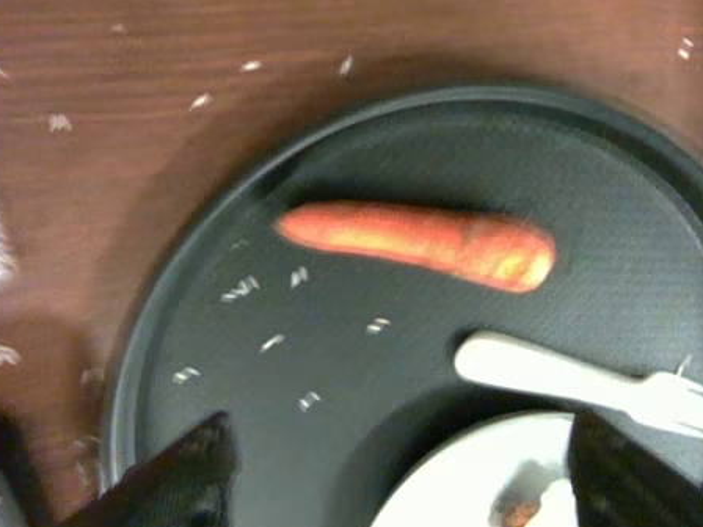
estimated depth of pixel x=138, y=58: 23.6 centimetres
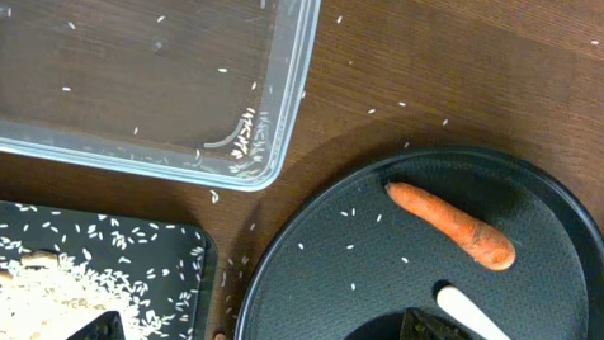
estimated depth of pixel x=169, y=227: 32.9 centimetres
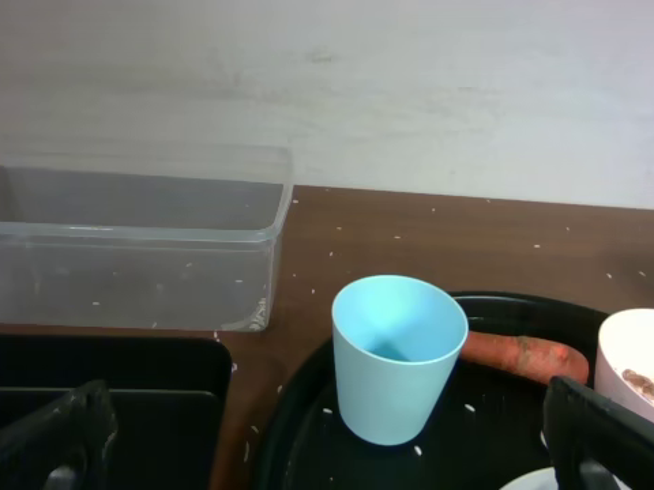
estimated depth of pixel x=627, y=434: 6.9 centimetres
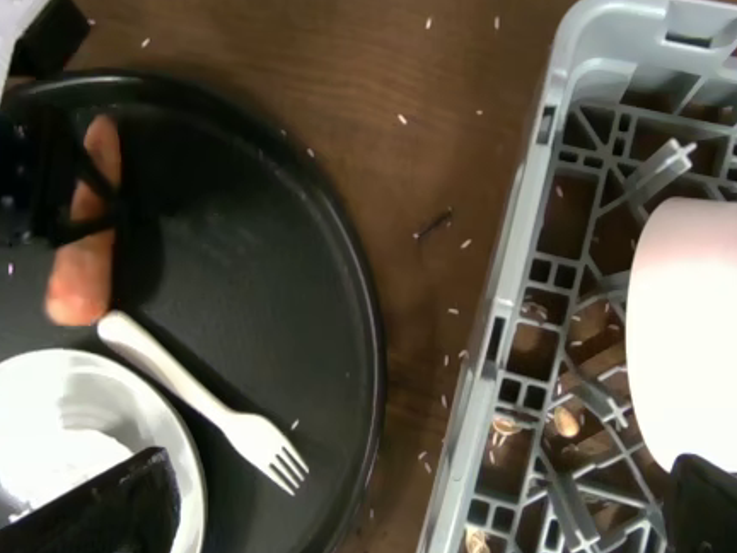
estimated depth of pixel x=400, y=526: 31.8 centimetres
